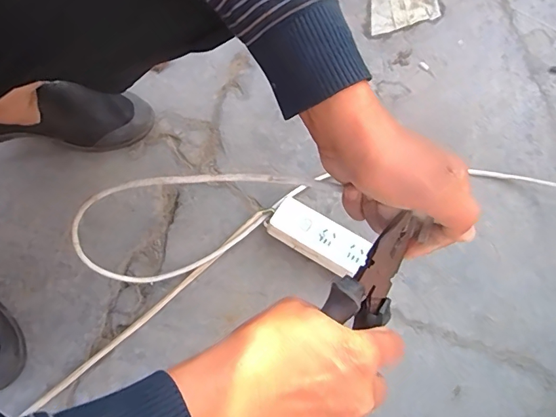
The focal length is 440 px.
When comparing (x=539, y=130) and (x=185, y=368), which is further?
(x=539, y=130)

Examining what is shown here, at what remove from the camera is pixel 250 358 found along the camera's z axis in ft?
0.90

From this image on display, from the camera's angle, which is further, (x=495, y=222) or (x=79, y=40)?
(x=495, y=222)

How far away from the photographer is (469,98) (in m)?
0.70

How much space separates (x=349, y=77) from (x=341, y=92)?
1.2cm

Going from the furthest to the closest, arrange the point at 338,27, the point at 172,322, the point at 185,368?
the point at 172,322, the point at 338,27, the point at 185,368

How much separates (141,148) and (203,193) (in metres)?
0.12

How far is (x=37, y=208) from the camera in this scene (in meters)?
0.63

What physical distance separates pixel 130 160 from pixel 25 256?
0.635ft

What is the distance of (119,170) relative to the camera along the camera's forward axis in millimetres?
651

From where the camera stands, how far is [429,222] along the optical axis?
12.90 inches

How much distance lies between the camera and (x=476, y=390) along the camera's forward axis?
22.72 inches

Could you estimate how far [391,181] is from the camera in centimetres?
29.0

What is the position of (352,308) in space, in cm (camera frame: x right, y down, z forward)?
(5.1, 6.9, 30.3)

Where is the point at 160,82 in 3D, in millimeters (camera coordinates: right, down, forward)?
(-184, -196, 690)

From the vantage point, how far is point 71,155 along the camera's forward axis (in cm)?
65.7

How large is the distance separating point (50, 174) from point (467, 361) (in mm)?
640

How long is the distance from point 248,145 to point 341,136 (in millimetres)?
371

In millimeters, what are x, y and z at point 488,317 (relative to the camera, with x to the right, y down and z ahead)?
(287, 148, 603)

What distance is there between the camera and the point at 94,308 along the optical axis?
0.59 m

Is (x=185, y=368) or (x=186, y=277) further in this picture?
(x=186, y=277)

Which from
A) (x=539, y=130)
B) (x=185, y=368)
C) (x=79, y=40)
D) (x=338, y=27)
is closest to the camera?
(x=185, y=368)

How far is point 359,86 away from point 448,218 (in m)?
0.11
